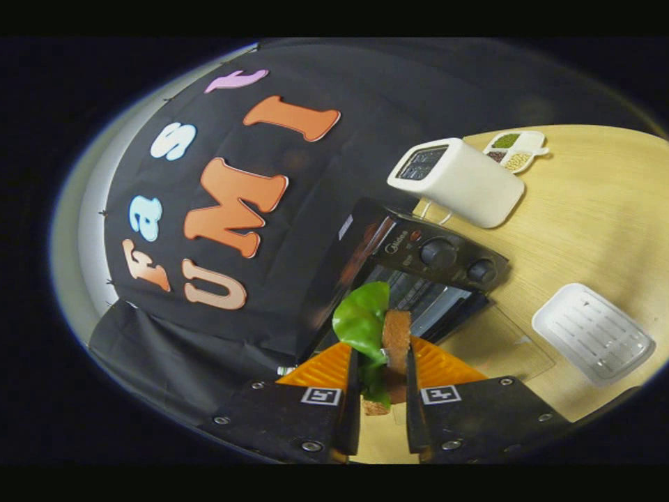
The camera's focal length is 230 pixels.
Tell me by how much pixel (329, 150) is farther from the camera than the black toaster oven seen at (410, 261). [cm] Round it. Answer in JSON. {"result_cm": 37}
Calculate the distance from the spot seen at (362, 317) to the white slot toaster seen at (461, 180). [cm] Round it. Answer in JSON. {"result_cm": 25}
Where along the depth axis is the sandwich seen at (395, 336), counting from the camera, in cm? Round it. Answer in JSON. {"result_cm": 12}
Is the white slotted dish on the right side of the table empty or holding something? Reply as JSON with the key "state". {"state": "empty"}
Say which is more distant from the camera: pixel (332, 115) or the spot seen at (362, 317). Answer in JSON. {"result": "pixel (332, 115)"}
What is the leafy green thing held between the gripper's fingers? It looks like a lettuce leaf or a similar salad leaf.
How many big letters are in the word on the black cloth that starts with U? Three letters
